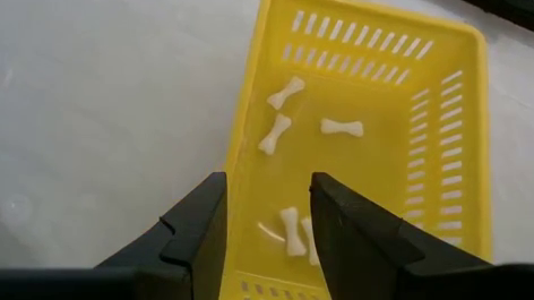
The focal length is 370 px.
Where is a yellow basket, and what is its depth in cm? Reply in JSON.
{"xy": [388, 63], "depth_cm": 20.9}
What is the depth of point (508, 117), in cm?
23.4
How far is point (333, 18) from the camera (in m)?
0.19
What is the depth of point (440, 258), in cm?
6.1
